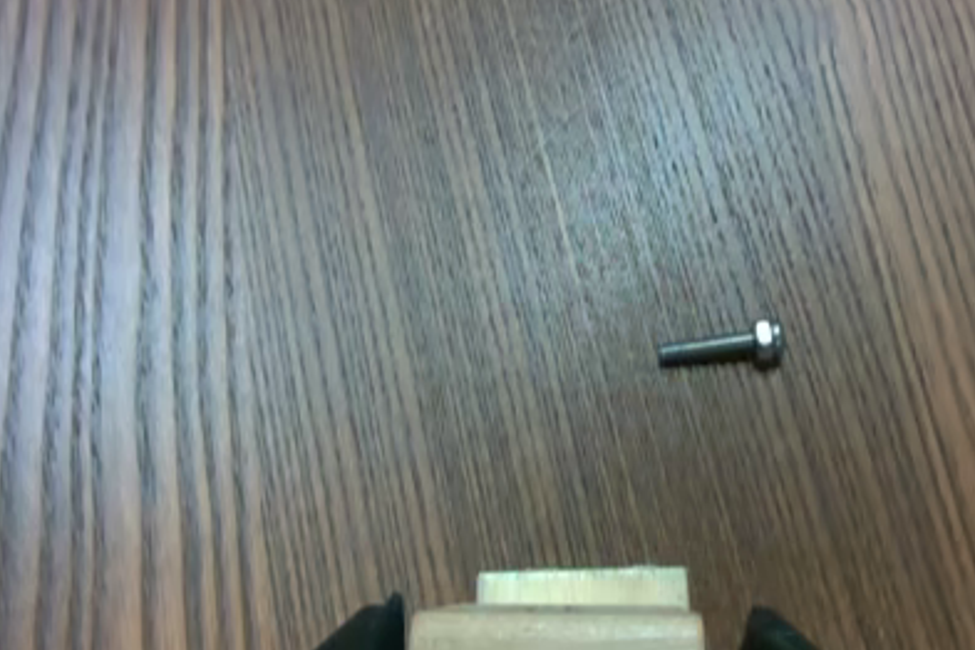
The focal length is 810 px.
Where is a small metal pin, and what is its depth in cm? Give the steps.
Position in the image: (757, 348)
Edge pixels: (668, 344), (782, 344)
Span in the image = 782 - 668 = 114 px
Physical span ≈ 2.1 cm
Distance = focal length * physical span / span in the image = 810 * 2.1 / 114 = 14.9 cm
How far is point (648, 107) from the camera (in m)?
0.17
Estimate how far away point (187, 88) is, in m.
0.17
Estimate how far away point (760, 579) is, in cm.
14.0
